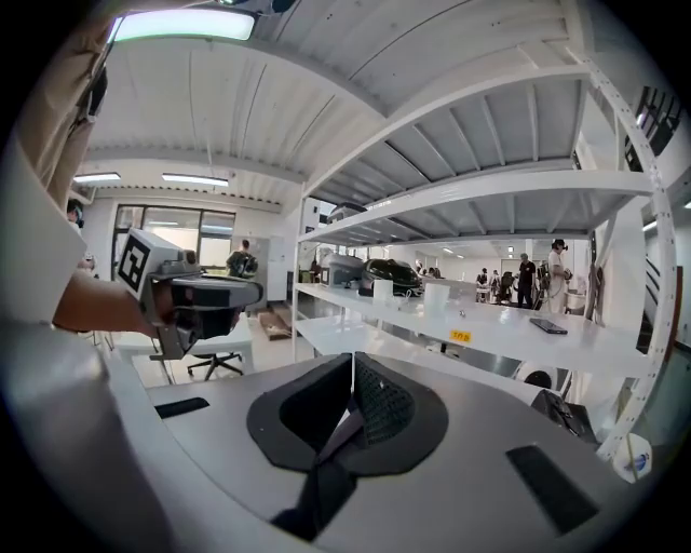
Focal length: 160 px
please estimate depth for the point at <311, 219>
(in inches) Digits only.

194.9

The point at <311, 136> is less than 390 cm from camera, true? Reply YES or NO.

YES

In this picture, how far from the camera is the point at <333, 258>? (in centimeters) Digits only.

123.5

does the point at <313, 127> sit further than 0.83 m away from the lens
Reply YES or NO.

YES

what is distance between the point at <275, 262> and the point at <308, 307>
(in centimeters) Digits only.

144.4

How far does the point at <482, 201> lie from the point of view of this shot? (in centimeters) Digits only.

44.4

